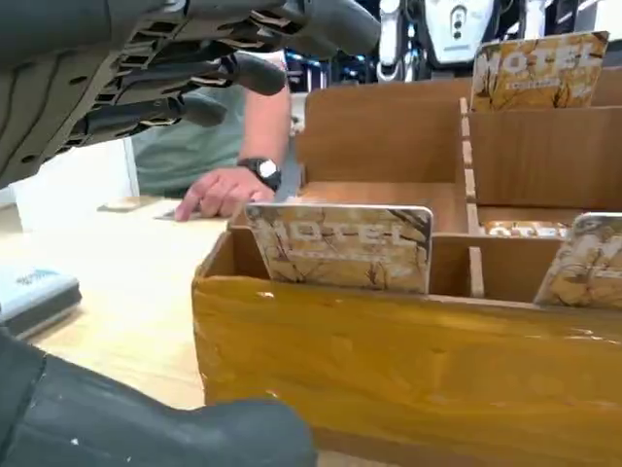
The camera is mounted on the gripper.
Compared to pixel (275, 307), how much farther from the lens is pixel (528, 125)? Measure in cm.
7.7

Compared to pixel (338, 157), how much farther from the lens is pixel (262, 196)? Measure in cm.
28.5

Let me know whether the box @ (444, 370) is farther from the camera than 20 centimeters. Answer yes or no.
No.

